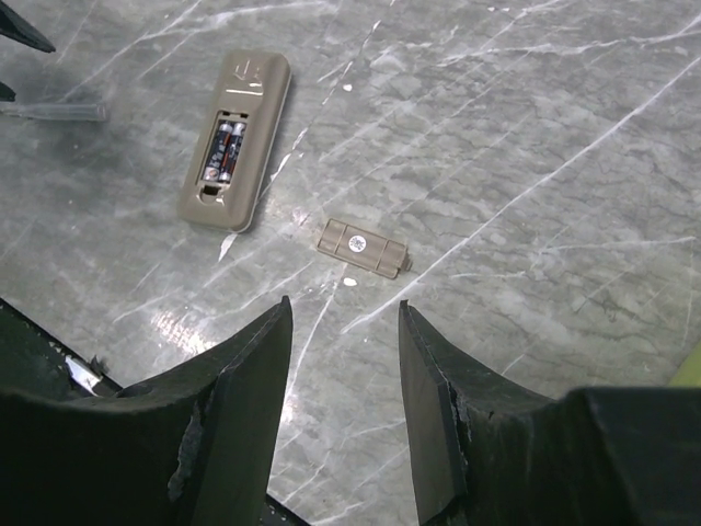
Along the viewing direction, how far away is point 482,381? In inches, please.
Around 3.2 in.
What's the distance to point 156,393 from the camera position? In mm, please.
Around 74 mm.
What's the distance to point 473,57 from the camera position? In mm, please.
Around 307 mm.
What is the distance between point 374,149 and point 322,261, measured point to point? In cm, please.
Around 8.6 cm.
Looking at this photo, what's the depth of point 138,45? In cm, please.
Around 33.8 cm.
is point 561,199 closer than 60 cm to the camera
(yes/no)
Yes.
